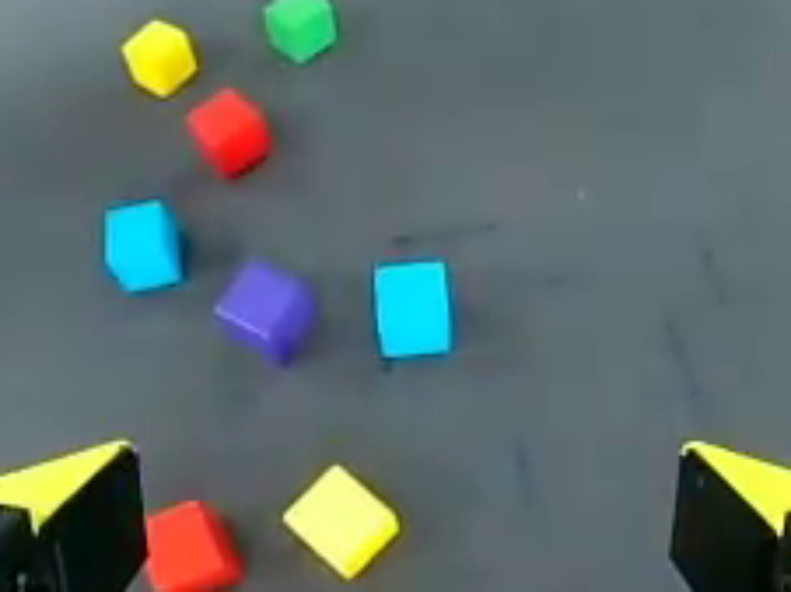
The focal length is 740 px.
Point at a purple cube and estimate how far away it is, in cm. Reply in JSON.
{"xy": [267, 306], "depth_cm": 31.1}
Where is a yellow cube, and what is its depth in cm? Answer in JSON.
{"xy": [337, 516], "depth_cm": 25.5}
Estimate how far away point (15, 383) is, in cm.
31.8
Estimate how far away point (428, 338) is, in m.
0.312
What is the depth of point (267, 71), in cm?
44.0
